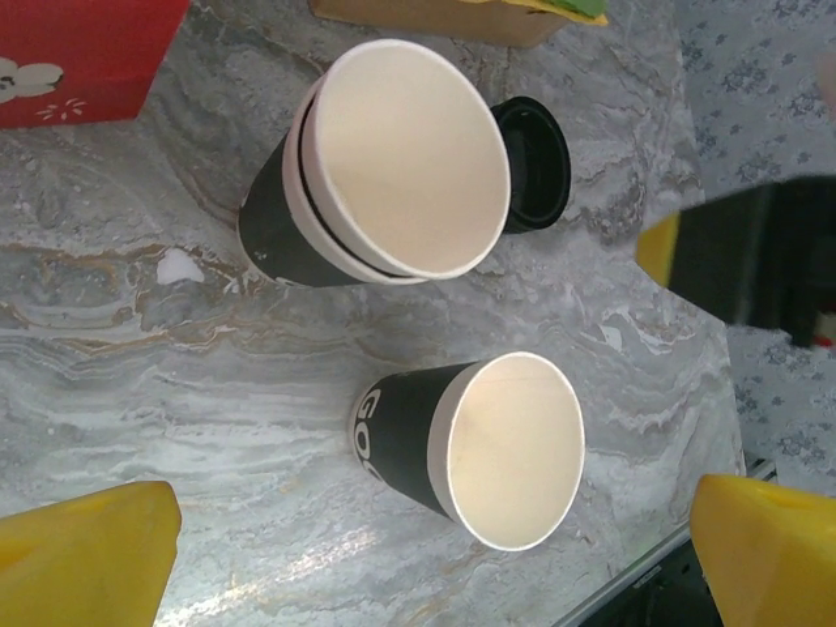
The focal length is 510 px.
> Report fingertip-to-black lid range. Answer in cm.
34.1 cm
> Tell me whether the jaws would still fall short of the cup near <480, 440> once pushed 31 cm along their axis. Return a boolean.
false
> To grab the cup near <480, 440>, do I steer left or right?
right
